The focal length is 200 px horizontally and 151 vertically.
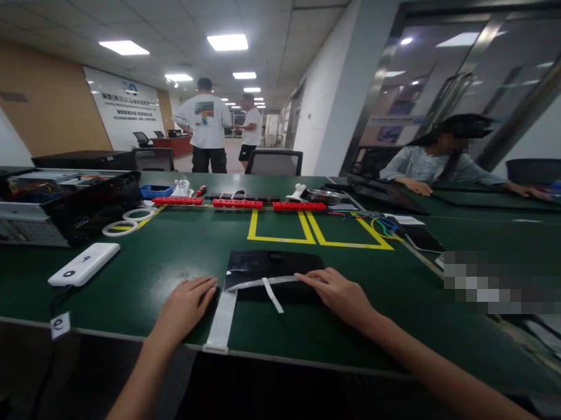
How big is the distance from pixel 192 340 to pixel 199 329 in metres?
0.021

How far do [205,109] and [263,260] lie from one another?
261.6 cm

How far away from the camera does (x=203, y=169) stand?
2.844m

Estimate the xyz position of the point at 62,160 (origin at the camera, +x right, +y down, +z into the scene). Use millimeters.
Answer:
(-1205, -372, 858)

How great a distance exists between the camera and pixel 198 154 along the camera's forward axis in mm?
2570

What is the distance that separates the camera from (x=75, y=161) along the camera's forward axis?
88.1 centimetres

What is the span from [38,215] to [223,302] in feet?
1.593

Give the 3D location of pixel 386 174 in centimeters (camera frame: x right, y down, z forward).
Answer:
(65.4, -30.5, 146.0)

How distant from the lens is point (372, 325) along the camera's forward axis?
0.322 m

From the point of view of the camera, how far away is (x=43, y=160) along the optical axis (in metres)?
0.817

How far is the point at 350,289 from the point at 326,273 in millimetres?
45

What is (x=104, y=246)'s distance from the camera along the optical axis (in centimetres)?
40.0

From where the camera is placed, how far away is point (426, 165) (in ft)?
5.070

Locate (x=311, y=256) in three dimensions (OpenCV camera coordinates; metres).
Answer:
(0.069, 0.148, 0.498)

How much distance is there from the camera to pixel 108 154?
3.229 ft

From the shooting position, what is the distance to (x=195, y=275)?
1.321ft
